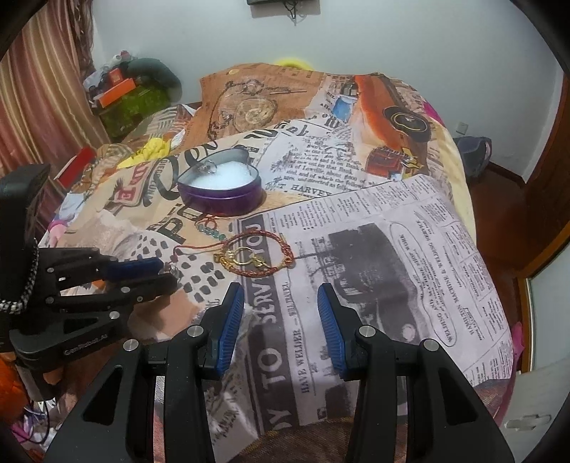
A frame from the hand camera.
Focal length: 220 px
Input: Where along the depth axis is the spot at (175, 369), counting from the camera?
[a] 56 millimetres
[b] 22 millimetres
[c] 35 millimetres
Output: [a] 56 millimetres
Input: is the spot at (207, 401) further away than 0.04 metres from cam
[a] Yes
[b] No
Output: [a] Yes
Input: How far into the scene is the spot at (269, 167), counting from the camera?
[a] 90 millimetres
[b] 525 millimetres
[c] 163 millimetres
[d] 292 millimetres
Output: [d] 292 millimetres
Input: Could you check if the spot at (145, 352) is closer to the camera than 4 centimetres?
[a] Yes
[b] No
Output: [b] No
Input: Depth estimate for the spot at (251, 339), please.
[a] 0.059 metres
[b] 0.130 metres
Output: [b] 0.130 metres
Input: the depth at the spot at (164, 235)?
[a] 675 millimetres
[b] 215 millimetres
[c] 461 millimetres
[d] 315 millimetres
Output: [b] 215 millimetres
